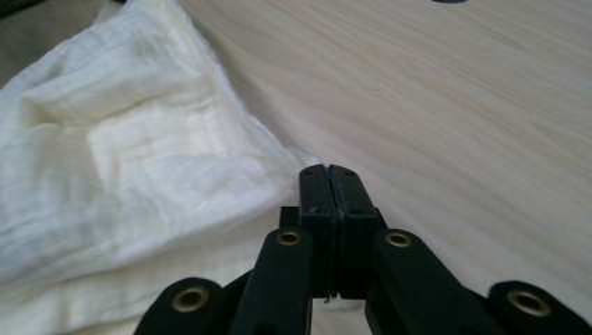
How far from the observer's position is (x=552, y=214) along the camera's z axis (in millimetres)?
145

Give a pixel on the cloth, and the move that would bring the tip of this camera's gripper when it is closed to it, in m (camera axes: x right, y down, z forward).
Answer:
[119, 161], offset (-0.110, -0.010, 0.061)

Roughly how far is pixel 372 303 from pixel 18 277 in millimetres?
138

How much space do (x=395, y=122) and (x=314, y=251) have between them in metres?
0.13

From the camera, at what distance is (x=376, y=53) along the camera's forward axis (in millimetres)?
213

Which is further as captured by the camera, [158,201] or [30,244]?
[158,201]

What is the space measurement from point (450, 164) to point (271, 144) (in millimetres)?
98

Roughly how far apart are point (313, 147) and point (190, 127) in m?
0.08

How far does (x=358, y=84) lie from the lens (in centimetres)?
19.9

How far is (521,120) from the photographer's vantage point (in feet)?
0.57

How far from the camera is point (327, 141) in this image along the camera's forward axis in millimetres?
178

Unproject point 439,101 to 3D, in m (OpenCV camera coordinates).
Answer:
(0.089, -0.041, 0.187)

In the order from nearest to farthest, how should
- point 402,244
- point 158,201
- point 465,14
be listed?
point 402,244
point 158,201
point 465,14

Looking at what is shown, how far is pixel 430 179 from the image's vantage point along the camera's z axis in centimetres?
16.0

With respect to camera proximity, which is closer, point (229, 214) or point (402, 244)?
point (402, 244)

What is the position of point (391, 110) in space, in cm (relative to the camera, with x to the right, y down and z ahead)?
(5.9, -3.4, 18.6)

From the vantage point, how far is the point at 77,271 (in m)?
0.13

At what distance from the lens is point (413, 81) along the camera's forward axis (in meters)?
0.20
